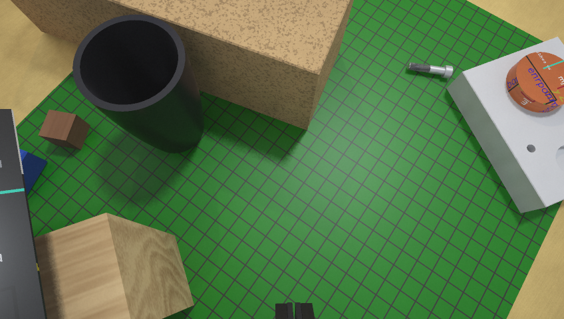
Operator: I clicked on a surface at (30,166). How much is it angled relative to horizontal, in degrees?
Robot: 90
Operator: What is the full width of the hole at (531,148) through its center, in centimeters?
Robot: 0.6
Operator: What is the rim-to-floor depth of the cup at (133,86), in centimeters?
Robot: 8.2
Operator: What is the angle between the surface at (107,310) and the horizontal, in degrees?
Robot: 0
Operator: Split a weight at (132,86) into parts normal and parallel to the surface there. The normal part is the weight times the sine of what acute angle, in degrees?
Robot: 5
